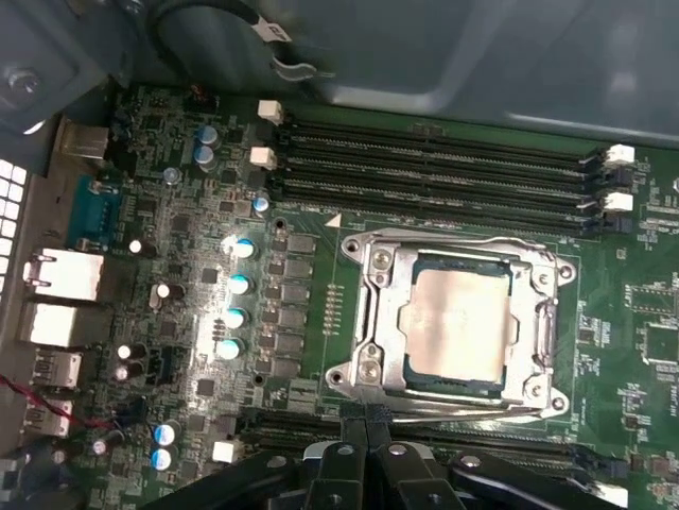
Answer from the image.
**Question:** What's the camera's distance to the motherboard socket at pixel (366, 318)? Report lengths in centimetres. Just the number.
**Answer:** 17.7

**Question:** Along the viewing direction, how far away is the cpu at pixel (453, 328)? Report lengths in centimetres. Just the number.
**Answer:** 17.4

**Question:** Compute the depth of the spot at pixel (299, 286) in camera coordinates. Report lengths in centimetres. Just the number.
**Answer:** 17.6

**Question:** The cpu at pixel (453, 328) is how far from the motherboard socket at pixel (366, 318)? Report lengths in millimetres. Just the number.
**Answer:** 36

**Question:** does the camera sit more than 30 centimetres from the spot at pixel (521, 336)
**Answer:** nope

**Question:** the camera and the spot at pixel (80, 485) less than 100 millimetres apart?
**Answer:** nope

